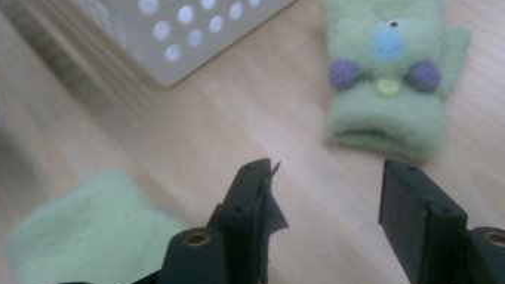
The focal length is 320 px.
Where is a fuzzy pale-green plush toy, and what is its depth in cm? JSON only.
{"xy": [396, 53], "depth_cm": 16.5}
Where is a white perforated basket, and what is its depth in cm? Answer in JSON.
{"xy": [172, 24], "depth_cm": 16.2}
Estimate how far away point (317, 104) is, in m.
0.183
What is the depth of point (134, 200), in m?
0.155
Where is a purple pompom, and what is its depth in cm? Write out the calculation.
Pixel: (344, 74)
Endpoints: (329, 74), (359, 74)
Size in the image = 359 - 329 = 30 px
Actual size: about 1.5 cm
Depth = focal length * actual size / size in the image = 320 * 1.5 / 30 = 16.0 cm
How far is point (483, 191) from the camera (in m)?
0.155
